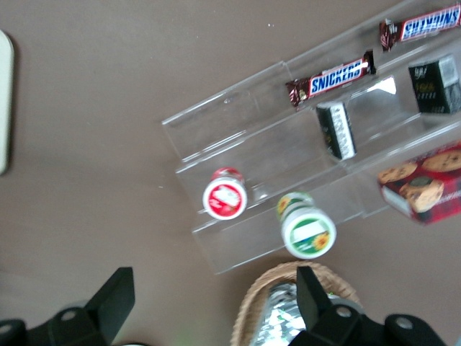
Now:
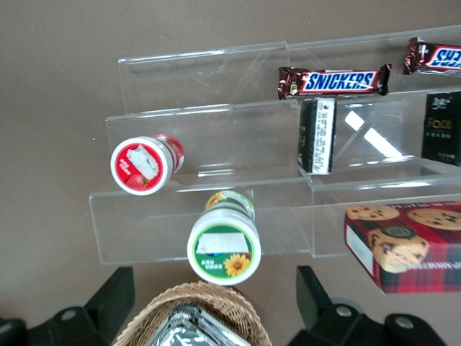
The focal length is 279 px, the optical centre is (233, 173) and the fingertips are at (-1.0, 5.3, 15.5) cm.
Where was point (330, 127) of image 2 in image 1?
[345, 121]
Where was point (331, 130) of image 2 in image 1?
[346, 123]
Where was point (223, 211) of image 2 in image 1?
[298, 211]
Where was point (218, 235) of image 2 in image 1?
[303, 227]
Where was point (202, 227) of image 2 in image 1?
[291, 226]
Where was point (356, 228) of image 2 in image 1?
[389, 189]
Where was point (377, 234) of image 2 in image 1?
[406, 188]
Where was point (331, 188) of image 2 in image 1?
[362, 164]
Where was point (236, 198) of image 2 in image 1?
[298, 197]
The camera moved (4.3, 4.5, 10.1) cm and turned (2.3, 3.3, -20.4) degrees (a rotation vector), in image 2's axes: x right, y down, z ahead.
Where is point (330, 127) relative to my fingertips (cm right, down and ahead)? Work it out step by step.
In image 1: (345, 121)
Lens distortion: small
Without the rotation = (345, 121) rotated by (-2.3, -3.3, 20.4) degrees = (335, 172)
Disparity in y = 172 - 127 = 45 px
Pixels from centre = 172 - 173 = -1 px
Depth = (focal length × move down - pixels from centre × move ahead) / disparity = (279 × 4.5 - (-1) × 10.1) / 45 = (1255.5 - (-10.1)) / 45 = 1265.6 / 45 = 28.1 cm
Right of the camera = (x - centre x) × depth / focal length = (330 - 233) × 28.1 / 279 = 9.8 cm
Down from the camera = (y - centre y) × depth / focal length = (127 - 173) × 28.1 / 279 = -4.6 cm
Offset = (right, down, depth) - fingertips = (9.8, -4.6, 28.1) - (-1.0, 5.3, 15.5) = (10.8, -9.9, 12.6) cm
Is that point where the fingertips would close? no
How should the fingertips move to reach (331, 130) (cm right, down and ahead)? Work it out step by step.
In image 1: (346, 123)
Lens distortion: small
Without the rotation = (346, 123) rotated by (-2.3, -3.3, 20.4) degrees = (336, 174)
Disparity in y = 174 - 130 = 44 px
Pixels from centre = 174 - 173 = 1 px
Depth = (focal length × move down - pixels from centre × move ahead) / disparity = (279 × 4.5 - 1 × 10.1) / 44 = (1255.5 - 10.1) / 44 = 1245.4 / 44 = 28.3 cm
Right of the camera = (x - centre x) × depth / focal length = (331 - 233) × 28.3 / 279 = 9.9 cm
Down from the camera = (y - centre y) × depth / focal length = (130 - 173) × 28.3 / 279 = -4.4 cm
Offset = (right, down, depth) - fingertips = (9.9, -4.4, 28.3) - (-1.0, 5.3, 15.5) = (10.9, -9.7, 12.8) cm
Is that point where the fingertips would close? no
